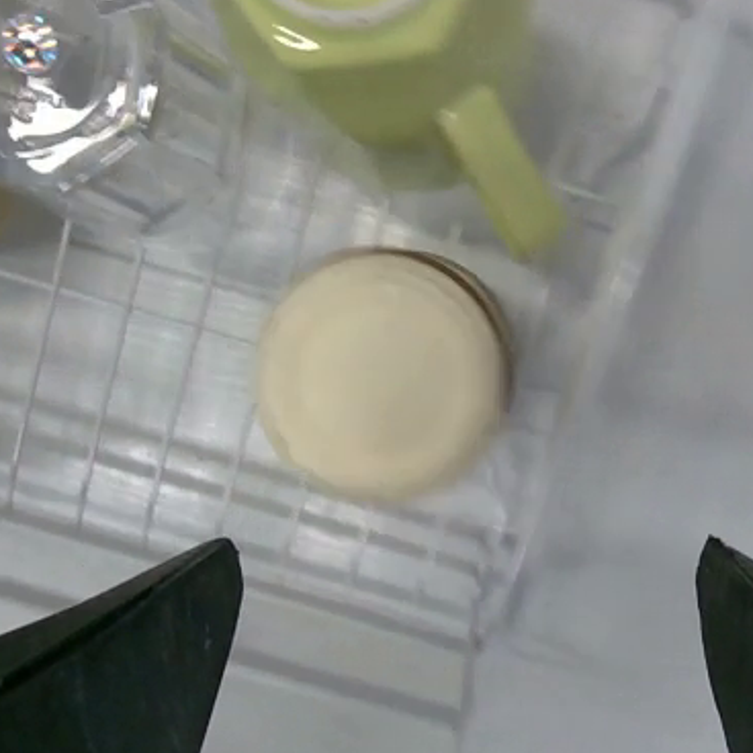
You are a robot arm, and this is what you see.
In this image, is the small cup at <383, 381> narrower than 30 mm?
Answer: No
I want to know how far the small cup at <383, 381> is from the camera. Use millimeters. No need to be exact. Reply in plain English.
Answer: Looking through the camera, the small cup at <383, 381> is about 202 mm away.
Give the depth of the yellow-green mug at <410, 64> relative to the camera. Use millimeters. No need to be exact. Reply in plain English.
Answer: The yellow-green mug at <410, 64> is at a depth of 169 mm.
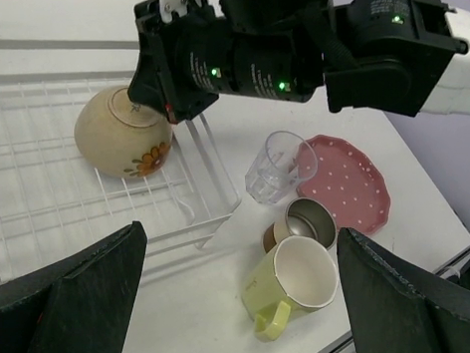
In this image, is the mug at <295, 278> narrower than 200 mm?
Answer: Yes
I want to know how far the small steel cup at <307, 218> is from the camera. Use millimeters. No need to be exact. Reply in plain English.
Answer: Looking through the camera, the small steel cup at <307, 218> is about 552 mm away.
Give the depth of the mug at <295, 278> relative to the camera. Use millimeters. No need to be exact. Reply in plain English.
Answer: The mug at <295, 278> is at a depth of 464 mm.
